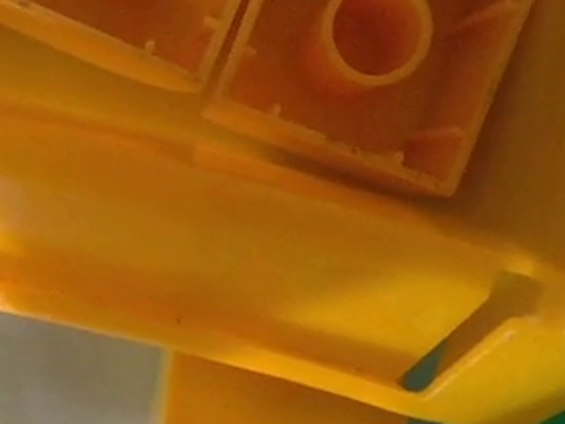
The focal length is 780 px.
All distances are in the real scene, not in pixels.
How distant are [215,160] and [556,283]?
35 mm

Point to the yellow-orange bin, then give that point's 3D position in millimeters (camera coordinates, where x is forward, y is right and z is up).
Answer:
(4,206), at (75, -28, 1)

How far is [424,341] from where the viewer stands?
3.37 inches

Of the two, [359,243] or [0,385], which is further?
[0,385]

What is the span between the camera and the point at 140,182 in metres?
0.074

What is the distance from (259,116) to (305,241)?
2.2 cm

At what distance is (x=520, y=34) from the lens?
10.2 centimetres

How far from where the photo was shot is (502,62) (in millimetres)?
100

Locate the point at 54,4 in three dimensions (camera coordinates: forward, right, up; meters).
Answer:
(0.093, -0.028, 0.025)

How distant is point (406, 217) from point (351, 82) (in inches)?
0.87

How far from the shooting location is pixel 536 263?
0.264 feet

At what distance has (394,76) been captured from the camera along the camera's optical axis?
9.9 centimetres

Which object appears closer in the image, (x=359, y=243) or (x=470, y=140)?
(x=359, y=243)

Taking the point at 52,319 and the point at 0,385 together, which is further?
the point at 0,385

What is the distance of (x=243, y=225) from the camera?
0.076 meters

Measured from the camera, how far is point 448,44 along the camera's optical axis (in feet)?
0.346

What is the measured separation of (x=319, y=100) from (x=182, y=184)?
0.102 ft

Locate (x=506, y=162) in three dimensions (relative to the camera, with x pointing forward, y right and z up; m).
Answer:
(0.096, 0.025, 0.005)
